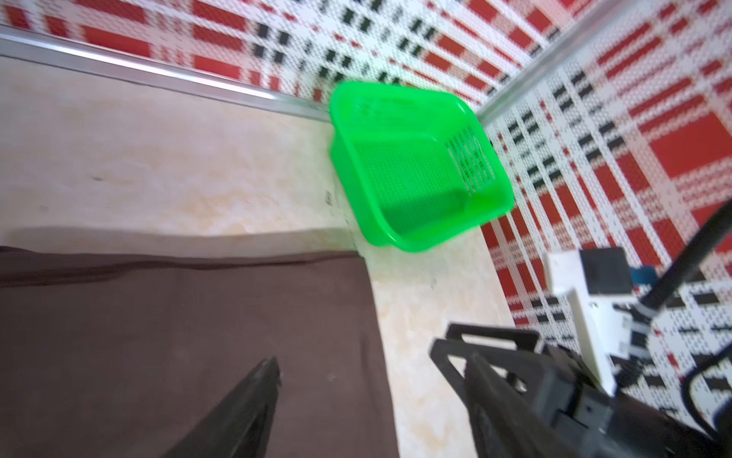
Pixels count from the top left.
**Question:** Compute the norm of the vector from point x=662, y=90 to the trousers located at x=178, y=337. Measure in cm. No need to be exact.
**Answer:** 74 centimeters

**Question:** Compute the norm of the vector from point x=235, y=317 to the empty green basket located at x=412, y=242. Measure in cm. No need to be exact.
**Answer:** 23 centimeters

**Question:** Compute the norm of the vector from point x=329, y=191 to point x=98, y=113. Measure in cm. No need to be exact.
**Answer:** 29 centimeters

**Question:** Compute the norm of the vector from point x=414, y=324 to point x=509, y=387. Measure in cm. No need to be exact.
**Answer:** 36 centimeters

